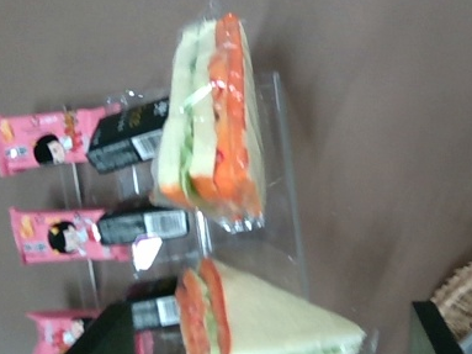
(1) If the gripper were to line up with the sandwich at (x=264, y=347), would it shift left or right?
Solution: For the sandwich at (x=264, y=347), it's left.
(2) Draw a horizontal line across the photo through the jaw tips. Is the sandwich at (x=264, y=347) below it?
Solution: Yes.
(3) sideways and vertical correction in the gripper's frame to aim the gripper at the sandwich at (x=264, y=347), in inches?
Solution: Move 0.6 in left and 3.3 in down.
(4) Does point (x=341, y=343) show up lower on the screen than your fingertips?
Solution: Yes.
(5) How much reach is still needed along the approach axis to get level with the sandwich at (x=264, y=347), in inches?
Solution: Roughly 4.6 in.
